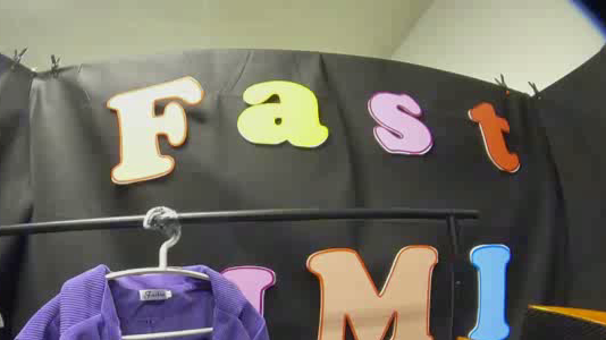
1. Measure how much further back the spot at pixel column 314, row 258 is relative to the black rail at pixel column 215, row 217. I need it in metres. Roughly is fine. Answer in a sentence.
It's 0.30 m farther away.
2. Range to the spot at pixel column 42, row 133? I need it in metres. Roughly is fine. Answer in a sentence.
It's 0.82 m away.
3. When you look at this photo, can you tell me which of the two, the spot at pixel column 375, row 232 or the spot at pixel column 97, row 296, is positioned farther away from the camera that took it? Answer in a sentence.
The spot at pixel column 375, row 232 is more distant.
4. Is it the case that the spot at pixel column 402, row 136 lies farther from the camera than the spot at pixel column 329, row 296? Return a boolean.
true
5. What is the distance between the camera and the spot at pixel column 20, row 241? I need it in metres. Roughly is fine. Tell me briefly.
0.66 m.
6. The black rail at pixel column 215, row 217 from the spot at pixel column 375, row 232, distance? I need it in metres. Roughly is fine. Tell me briefly.
Around 0.47 m.
